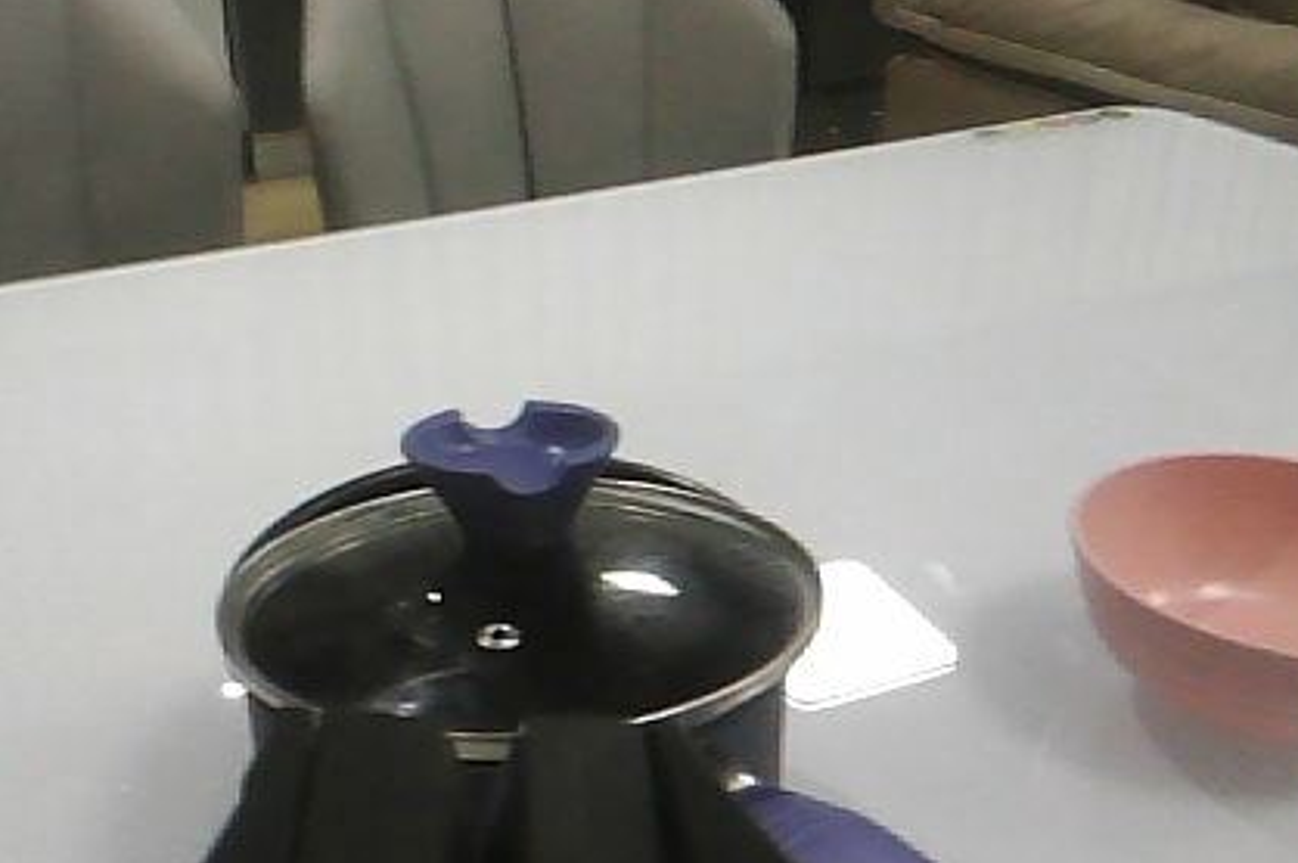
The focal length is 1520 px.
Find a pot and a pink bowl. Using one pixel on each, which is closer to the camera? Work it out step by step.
Pot: pixel (510, 575), depth ≈ 41.8 cm
Pink bowl: pixel (1296, 603), depth ≈ 54.8 cm
Compare the depths: 41.8 < 54.8
Answer: pot
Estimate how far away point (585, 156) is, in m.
1.49
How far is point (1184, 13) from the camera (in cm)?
166.5
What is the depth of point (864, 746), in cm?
50.6
